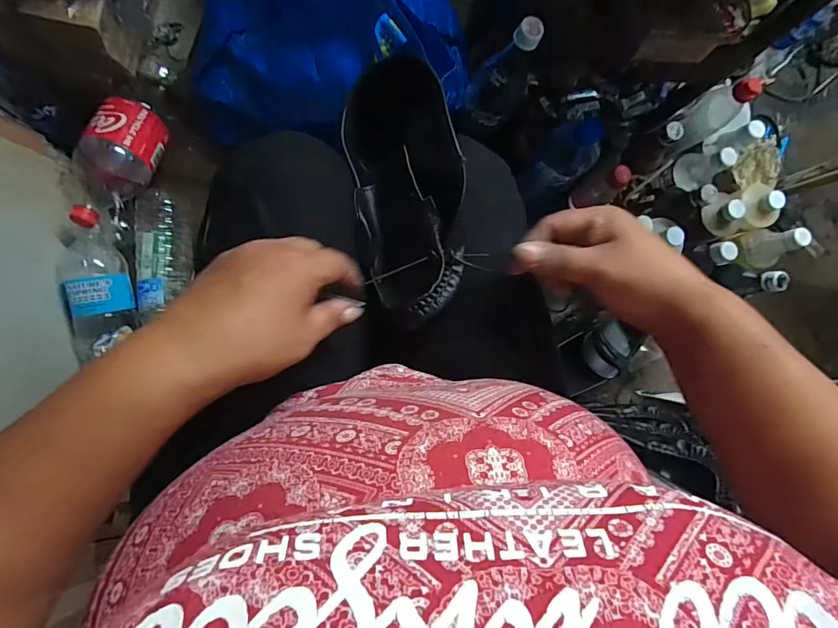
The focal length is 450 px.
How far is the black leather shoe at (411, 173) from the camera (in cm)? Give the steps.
Edges: (385, 58), (435, 314)
Physical span across the line of sight: about 21.6 cm
Span in the image = sqrt((435 - 385)^2 + (314 - 58)^2) = 261 px
Distance = focal length * physical span / span in the image = 450 * 21.6 / 261 = 37.2 cm
